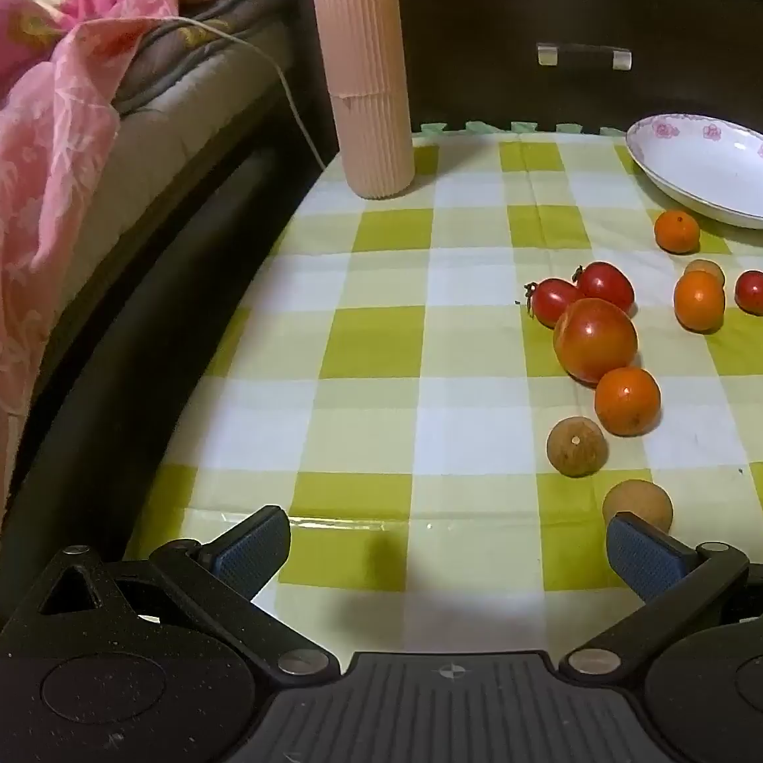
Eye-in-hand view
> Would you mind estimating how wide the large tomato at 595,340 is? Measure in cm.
approximately 4.2 centimetres
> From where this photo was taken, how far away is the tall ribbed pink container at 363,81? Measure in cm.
approximately 29.3 centimetres
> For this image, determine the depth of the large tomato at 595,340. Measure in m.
approximately 0.229 metres
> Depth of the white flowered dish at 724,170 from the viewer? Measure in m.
approximately 0.375 metres
